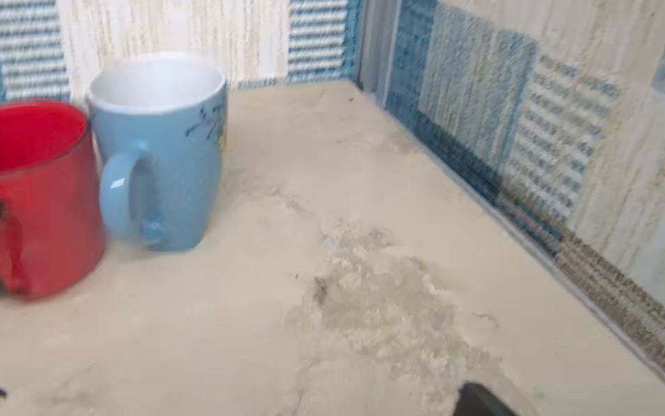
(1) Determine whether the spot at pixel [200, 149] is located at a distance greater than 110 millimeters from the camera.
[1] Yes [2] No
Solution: [1] Yes
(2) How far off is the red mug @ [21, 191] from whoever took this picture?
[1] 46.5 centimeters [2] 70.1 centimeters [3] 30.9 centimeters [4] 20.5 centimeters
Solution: [4] 20.5 centimeters
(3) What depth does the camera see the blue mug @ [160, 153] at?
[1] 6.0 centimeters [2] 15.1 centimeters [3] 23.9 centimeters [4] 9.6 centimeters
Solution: [3] 23.9 centimeters
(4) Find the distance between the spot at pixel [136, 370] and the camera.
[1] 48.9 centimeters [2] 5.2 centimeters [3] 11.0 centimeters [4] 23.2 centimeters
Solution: [4] 23.2 centimeters
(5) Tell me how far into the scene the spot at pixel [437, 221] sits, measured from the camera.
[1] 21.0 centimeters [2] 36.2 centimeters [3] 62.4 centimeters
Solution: [2] 36.2 centimeters
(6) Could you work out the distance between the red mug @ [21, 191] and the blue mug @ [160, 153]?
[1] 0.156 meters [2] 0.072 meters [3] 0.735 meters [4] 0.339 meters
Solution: [2] 0.072 meters
